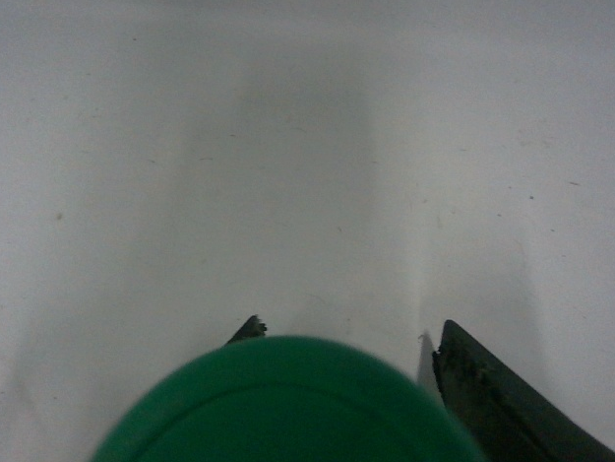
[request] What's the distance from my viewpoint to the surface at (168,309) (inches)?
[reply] ~4.4 in.
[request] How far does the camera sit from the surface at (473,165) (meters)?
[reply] ~0.130 m.
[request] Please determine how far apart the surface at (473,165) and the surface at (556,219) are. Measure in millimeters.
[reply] ~31 mm.
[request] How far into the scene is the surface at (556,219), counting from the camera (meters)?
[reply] ~0.122 m.
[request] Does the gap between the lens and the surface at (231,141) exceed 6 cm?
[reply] Yes.
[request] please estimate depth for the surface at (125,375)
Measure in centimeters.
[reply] ~10.6 cm.
